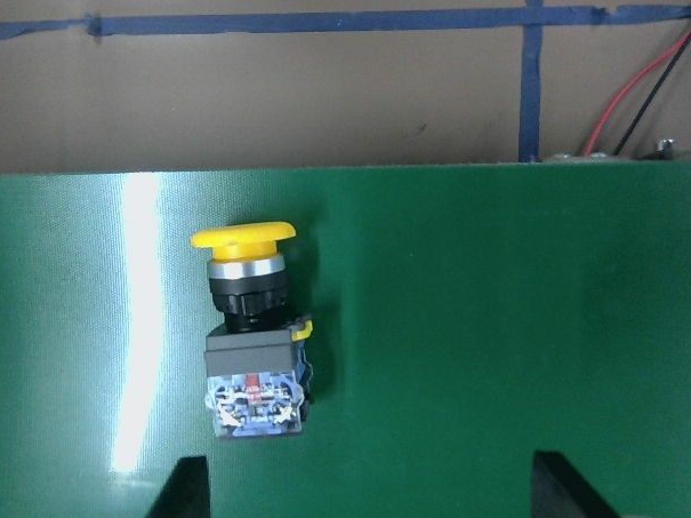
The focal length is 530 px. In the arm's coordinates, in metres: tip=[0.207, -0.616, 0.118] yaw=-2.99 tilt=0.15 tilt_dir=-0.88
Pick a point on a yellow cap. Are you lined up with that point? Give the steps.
Yellow cap: pixel (235, 242)
Going straight down, the gripper lands at: (368, 417)
Gap right in the image ≈ -0.047 m
Gap up in the image ≈ 0.071 m
Image right, in the arm's axes = (cos(yaw), sin(yaw)) = (cos(-2.99), sin(-2.99)) = (-0.989, -0.151)
Image up, in the arm's axes = (-sin(yaw), cos(yaw)) = (0.151, -0.989)
Move = gap right · image right + gap up · image up = -0.047 · (-0.989, -0.151) + 0.071 · (0.151, -0.989) = (0.057, -0.063) m
Goal = tip + move = (0.207, -0.616) + (0.057, -0.063) = (0.264, -0.679) m
Distance to move = √(0.057² + (-0.063)²) = 0.085 m
Lined up (within 0.02 m)? 0.085 ≥ 0.02, so no
